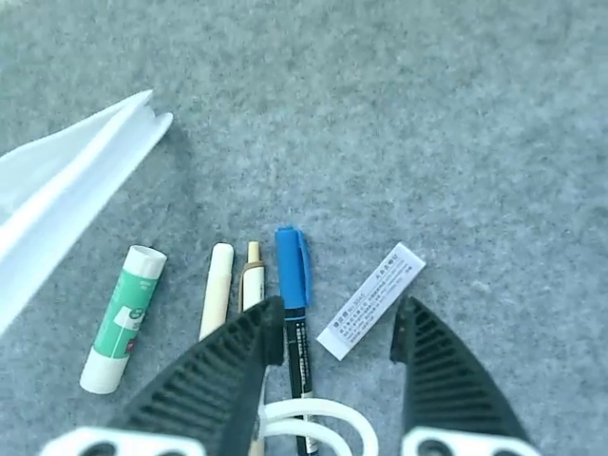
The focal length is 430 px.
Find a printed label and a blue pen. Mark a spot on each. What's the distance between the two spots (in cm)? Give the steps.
Printed label: at (370, 299), depth ~ 19.0 cm
Blue pen: at (293, 263), depth ~ 20.9 cm
Offset in the image plane ~ 3.8 cm
Depth offset = 20.9 - 19.0 = 1.9 cm
Distance = sqrt(offset in the image plane**2 + depth offset**2) = sqrt(3.8**2 + 1.9**2) = 4.2 cm
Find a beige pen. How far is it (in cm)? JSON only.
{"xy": [252, 281], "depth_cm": 21.6}
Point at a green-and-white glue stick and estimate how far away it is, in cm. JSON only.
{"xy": [122, 320], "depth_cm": 22.6}
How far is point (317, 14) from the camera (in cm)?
22.6
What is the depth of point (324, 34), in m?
0.224
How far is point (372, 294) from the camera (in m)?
0.190
